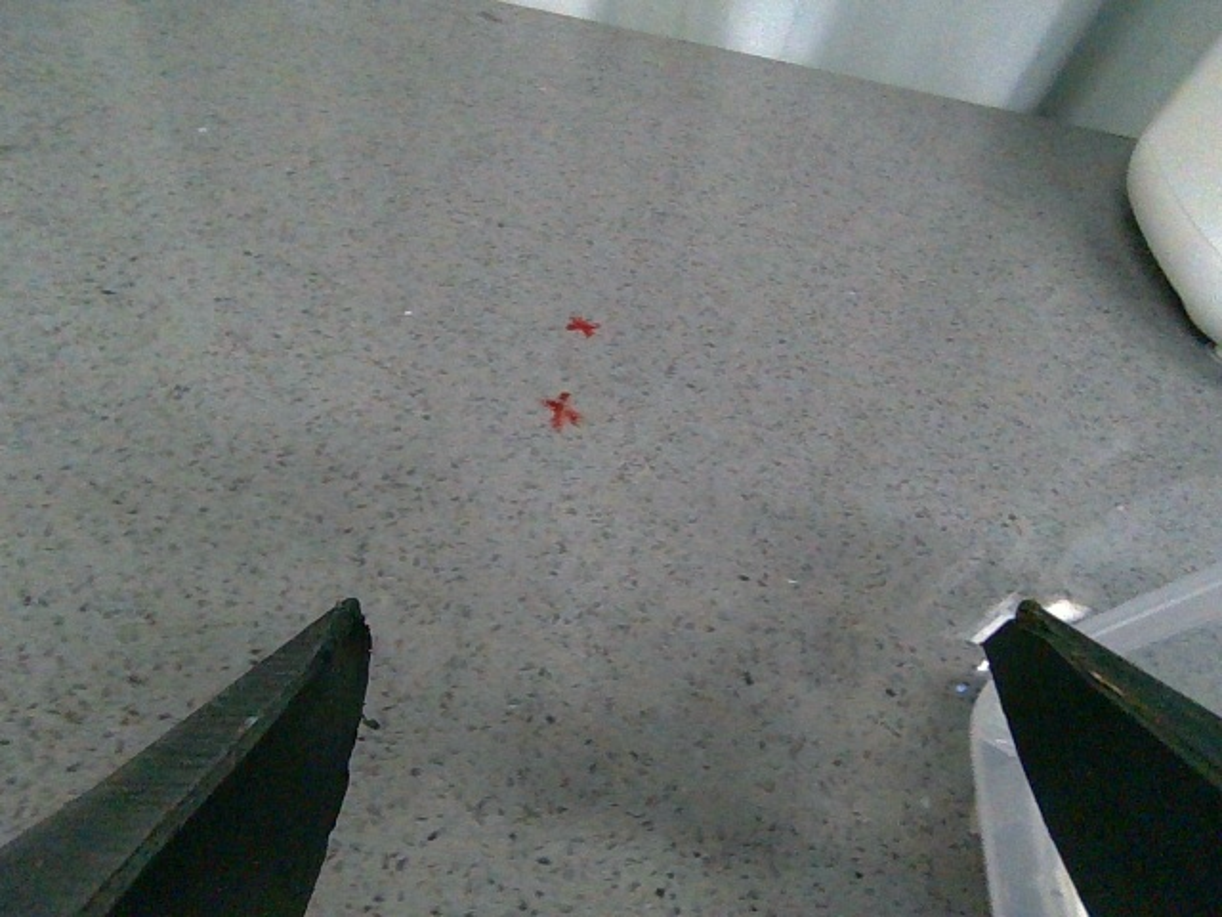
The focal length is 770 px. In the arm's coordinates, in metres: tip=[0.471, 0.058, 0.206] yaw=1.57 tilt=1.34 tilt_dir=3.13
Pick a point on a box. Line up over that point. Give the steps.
Box: pixel (1173, 654)
Where the gripper would land: (598, 904)
Gap right in the picture ≈ 0.189 m
Gap up in the picture ≈ 0.082 m
Picture right, in the arm's axes = (cos(yaw), sin(yaw)) = (cos(1.57), sin(1.57)) = (0.001, 1.000)
Picture up, in the arm's axes = (-sin(yaw), cos(yaw)) = (-1.000, 0.001)
Move = gap right × picture right + gap up × picture up = 0.189 × (0.001, 1.000) + 0.082 × (-1.000, 0.001) = (-0.082, 0.189) m
Target = tip + move = (0.471, 0.058) + (-0.082, 0.189) = (0.389, 0.247) m
Distance to move = √((-0.082)² + 0.189²) = 0.206 m
Lined up before moving (within 0.02 m)? 0.206 ≥ 0.02, so no
